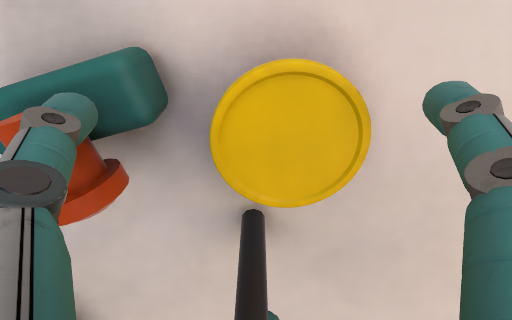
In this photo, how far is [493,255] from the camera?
0.063m

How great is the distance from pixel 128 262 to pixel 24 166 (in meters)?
0.242

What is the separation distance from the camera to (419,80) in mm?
200

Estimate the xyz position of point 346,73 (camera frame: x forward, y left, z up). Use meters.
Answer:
(0.197, -0.064, 0.061)

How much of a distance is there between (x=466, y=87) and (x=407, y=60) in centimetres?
8.1

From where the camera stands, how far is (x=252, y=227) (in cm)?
23.3

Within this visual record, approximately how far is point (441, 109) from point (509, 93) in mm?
136

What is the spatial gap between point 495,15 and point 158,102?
0.730 ft

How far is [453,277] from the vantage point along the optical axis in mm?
302

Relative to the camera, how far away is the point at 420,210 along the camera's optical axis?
257 millimetres

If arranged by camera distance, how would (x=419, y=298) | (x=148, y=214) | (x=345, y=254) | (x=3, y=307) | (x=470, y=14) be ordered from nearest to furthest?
(x=3, y=307)
(x=470, y=14)
(x=148, y=214)
(x=345, y=254)
(x=419, y=298)

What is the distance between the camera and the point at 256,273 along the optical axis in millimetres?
194

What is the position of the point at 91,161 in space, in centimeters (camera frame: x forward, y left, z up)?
(16.0, 9.4, -0.1)

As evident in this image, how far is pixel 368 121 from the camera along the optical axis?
0.512 ft

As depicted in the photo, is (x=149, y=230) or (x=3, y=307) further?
(x=149, y=230)

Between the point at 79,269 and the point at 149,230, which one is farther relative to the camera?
the point at 79,269

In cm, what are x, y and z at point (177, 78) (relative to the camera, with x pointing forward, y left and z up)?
(20.0, 5.6, 5.8)

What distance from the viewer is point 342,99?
15.2 centimetres

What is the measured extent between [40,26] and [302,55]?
17.5cm

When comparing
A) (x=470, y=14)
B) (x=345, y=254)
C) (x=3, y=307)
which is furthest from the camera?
(x=345, y=254)

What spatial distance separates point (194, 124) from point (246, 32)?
0.254 ft

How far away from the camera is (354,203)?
25.4cm

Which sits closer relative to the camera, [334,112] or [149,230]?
[334,112]
